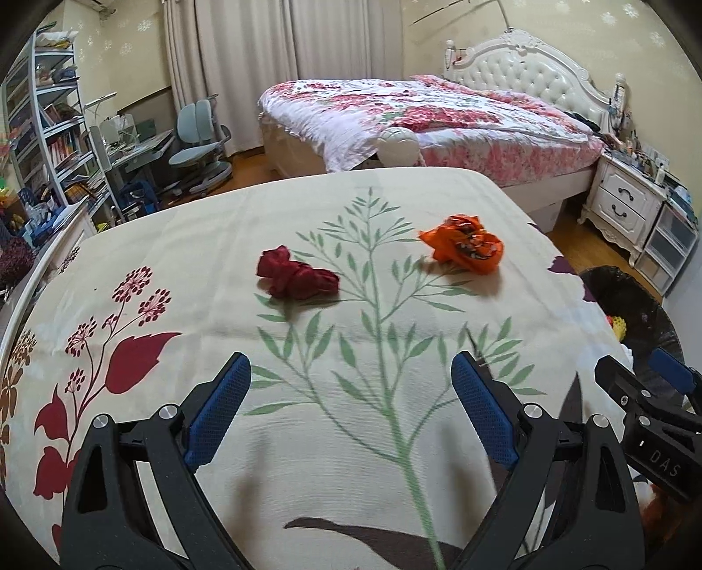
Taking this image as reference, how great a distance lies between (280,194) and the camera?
311mm

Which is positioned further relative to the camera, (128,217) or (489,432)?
(128,217)

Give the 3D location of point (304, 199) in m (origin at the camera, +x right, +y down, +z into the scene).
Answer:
(-0.054, -0.095, 0.295)

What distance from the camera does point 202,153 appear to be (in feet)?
5.65

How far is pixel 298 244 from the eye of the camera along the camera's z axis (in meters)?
0.23

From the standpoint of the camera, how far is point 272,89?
144.1cm

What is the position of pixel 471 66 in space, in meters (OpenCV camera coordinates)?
(1.166, -2.113, 1.805)

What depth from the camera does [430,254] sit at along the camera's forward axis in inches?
8.47

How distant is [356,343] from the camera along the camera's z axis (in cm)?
15.9

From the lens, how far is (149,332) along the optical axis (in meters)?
0.17

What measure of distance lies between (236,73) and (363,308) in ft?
9.16

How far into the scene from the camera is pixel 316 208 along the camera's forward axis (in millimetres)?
277

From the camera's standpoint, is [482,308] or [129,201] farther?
[129,201]

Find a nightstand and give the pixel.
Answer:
(623, 206)

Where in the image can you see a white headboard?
(527, 66)

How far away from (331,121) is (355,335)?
683 millimetres

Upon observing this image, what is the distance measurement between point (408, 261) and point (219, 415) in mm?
171

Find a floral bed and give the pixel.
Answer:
(439,114)

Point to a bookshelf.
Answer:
(48,132)

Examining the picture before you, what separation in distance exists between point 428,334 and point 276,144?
184.9cm
